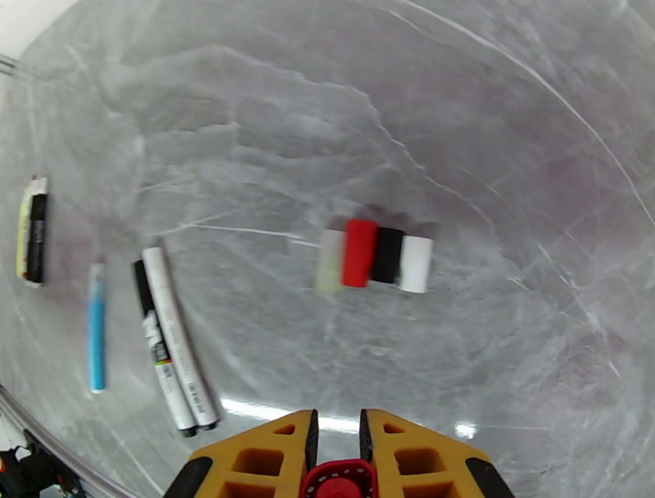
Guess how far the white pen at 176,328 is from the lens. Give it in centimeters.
23.0 centimeters.
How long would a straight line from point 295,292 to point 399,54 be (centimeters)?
17.6 centimeters.
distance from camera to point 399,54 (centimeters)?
20.6 centimeters.
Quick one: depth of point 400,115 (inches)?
8.1 inches.
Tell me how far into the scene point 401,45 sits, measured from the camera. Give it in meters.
0.205 meters.
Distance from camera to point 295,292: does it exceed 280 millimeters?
No.
